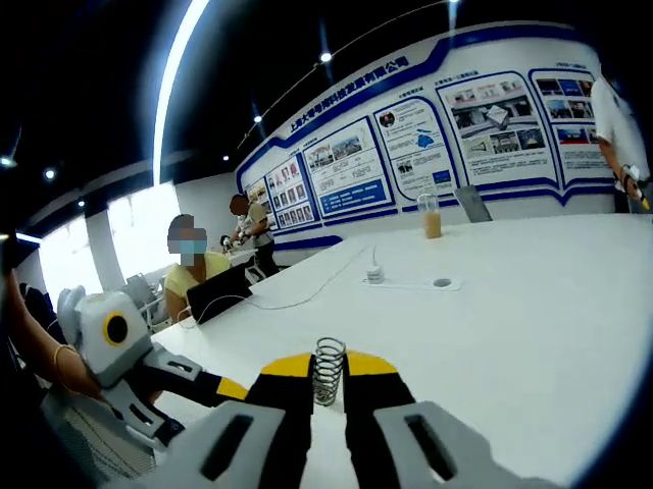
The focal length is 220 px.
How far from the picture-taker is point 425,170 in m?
1.879

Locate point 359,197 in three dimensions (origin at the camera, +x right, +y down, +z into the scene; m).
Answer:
(0.360, -0.672, 2.553)

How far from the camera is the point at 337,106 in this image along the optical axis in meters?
2.217

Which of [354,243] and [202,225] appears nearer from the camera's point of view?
[354,243]

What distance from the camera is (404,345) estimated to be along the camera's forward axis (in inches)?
11.01

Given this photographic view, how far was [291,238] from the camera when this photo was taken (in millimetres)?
3864

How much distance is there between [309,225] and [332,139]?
4.624 ft

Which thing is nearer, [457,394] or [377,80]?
[457,394]

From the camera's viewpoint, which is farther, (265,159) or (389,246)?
(265,159)

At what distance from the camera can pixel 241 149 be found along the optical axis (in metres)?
4.007

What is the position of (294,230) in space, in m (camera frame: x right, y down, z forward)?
(-0.625, -0.370, 3.696)

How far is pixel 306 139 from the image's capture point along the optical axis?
274.5 centimetres

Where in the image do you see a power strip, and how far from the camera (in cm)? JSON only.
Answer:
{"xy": [413, 284], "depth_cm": 45.8}

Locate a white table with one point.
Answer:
(530, 306)

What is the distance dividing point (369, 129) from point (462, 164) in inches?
42.64

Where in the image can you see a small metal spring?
(329, 373)

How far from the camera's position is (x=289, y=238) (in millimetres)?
3902

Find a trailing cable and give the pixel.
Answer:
[307,300]

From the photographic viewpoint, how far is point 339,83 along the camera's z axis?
204.6 cm

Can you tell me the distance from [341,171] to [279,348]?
8.336 feet

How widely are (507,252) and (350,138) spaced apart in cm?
232.6
